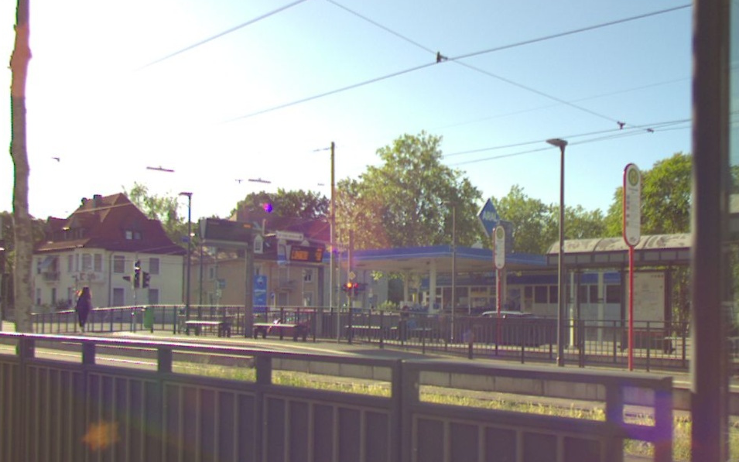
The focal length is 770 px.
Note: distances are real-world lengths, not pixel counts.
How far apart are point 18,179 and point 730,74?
4787 millimetres

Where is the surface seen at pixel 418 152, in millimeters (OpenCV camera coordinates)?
(4881, -7189, 75099)

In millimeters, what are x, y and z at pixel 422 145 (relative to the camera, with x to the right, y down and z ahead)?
(5122, -7587, 72302)

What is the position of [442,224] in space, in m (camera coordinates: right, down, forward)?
(6.84, -0.49, 71.18)

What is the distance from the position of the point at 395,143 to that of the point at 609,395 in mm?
64994

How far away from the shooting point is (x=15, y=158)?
5.40 m

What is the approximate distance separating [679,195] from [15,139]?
43.4 metres

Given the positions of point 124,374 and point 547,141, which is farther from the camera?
point 124,374

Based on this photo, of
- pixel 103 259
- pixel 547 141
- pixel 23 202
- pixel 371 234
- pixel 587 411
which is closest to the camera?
pixel 23 202

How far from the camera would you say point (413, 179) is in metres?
71.9

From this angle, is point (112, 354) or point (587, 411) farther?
point (112, 354)

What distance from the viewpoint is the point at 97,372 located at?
1809 cm

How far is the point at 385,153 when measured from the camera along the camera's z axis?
7590 centimetres

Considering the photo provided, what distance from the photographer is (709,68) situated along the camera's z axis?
191 cm

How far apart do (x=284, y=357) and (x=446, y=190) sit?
56784 mm

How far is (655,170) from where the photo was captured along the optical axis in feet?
132

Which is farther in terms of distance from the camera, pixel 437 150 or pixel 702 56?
pixel 437 150

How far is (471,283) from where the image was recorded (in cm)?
5790

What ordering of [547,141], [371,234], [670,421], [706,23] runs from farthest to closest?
[371,234] → [547,141] → [670,421] → [706,23]

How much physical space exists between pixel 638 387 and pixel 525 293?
51.0m

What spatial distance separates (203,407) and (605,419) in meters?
5.84

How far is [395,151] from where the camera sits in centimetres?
7337

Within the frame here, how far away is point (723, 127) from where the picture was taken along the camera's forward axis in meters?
1.79
